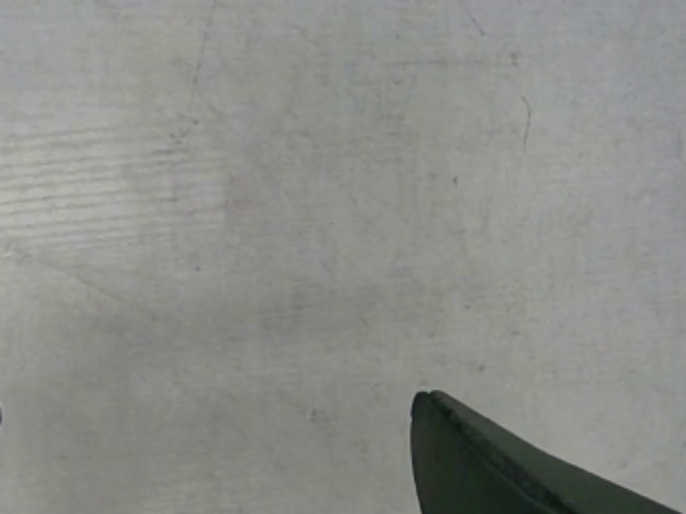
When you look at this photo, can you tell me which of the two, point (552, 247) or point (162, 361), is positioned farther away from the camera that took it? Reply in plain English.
Looking at point (552, 247) and point (162, 361), the one further back is point (552, 247).
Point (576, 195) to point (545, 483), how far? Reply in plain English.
Taking depth into account, point (576, 195) and point (545, 483) are 248 mm apart.
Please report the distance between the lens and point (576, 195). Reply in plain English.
In camera coordinates, point (576, 195) has a depth of 330 mm.
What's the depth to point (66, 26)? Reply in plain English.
The z-distance from the camera to point (66, 26) is 270 mm.
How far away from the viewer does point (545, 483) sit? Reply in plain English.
The distance between the lens and point (545, 483) is 98 mm.
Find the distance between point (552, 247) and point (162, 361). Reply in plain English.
In the real scene, point (552, 247) and point (162, 361) are separated by 162 mm, point to point.
